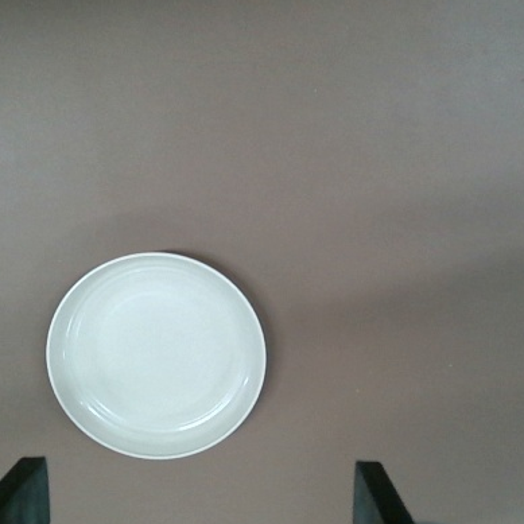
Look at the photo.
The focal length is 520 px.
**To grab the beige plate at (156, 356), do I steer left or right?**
Left for the beige plate at (156, 356).

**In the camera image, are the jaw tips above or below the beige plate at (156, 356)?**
The jaw tips appear below the beige plate at (156, 356) in the camera image.

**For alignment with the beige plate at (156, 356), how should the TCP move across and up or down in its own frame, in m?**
Move 0.065 m to the left and 0.048 m down.

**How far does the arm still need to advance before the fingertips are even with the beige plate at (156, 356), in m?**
0.326 m from the fingertips.

